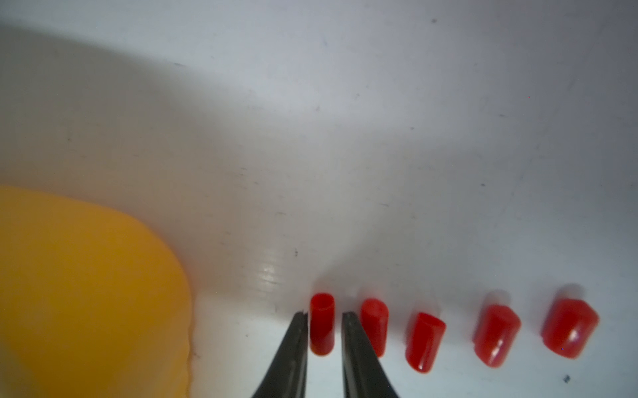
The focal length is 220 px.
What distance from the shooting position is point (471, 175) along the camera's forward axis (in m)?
0.090

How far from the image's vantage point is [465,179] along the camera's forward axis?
0.296 feet

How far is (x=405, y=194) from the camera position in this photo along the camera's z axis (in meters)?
0.092

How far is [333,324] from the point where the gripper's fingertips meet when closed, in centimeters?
0.7

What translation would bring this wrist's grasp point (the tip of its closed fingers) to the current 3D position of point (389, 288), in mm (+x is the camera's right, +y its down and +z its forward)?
(32, -12, 7)

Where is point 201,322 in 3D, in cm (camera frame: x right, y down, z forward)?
(-5.6, 5.6, 10.7)

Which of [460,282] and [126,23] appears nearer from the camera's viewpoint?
[126,23]

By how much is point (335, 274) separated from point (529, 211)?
0.277 feet

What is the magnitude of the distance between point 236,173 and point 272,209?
0.065 feet

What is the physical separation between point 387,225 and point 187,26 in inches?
4.10

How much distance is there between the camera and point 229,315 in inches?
4.18

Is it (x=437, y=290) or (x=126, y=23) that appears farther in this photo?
(x=437, y=290)

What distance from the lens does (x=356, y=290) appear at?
0.336ft

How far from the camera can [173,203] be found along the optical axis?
3.73 inches

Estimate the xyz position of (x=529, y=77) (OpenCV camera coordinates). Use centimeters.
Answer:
(7.8, -4.2, 8.2)

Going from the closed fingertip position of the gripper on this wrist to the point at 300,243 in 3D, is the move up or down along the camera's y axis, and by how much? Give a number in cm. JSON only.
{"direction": "up", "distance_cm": 3.2}

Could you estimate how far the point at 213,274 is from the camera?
0.334 ft

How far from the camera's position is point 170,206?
9.5cm

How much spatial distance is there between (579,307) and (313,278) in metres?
0.116

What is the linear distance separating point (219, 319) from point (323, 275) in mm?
54

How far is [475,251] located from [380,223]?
43 mm

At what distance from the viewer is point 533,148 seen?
0.285 feet

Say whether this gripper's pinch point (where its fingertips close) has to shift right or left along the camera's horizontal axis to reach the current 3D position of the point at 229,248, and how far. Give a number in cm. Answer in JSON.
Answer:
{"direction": "left", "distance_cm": 4.0}

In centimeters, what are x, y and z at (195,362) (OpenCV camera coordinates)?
(-6.1, 7.7, 11.2)

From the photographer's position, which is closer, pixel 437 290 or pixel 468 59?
pixel 468 59
